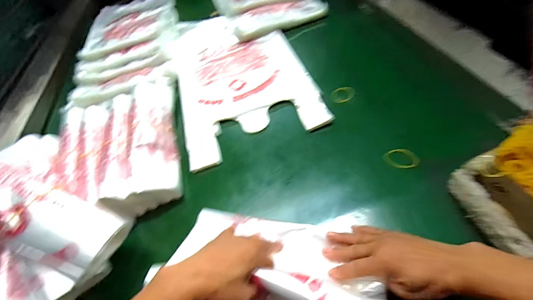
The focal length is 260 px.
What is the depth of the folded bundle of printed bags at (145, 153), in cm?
55.1
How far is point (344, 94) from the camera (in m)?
0.551
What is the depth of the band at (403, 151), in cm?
44.9
